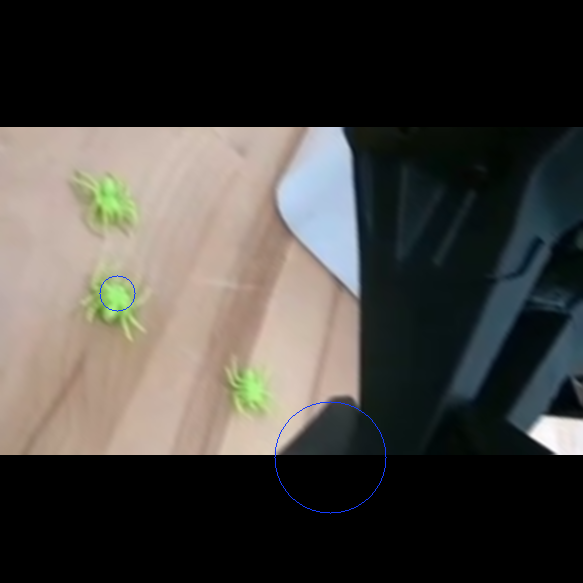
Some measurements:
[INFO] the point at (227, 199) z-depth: 33.7 centimetres.
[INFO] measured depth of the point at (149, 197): 29.9 centimetres.
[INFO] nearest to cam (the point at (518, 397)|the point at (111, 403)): The point at (518, 397).
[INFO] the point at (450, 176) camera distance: 11.9 centimetres.
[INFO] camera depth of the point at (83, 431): 23.1 centimetres.
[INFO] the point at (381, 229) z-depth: 12.1 centimetres.
